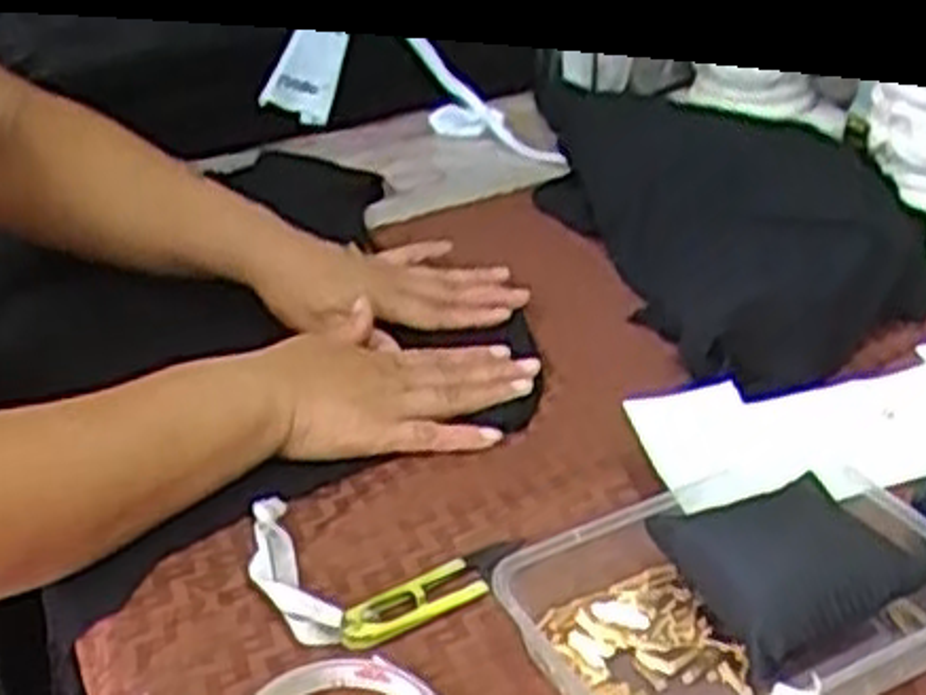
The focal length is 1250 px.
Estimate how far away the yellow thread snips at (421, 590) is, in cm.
54.3
